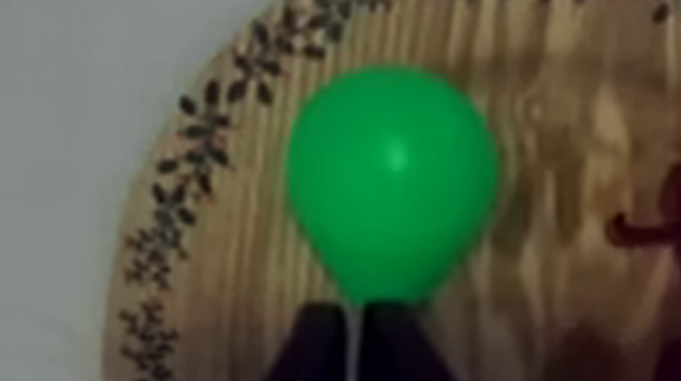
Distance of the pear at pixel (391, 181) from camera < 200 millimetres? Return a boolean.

false

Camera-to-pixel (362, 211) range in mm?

about 295 millimetres

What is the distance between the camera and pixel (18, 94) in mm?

about 382 millimetres

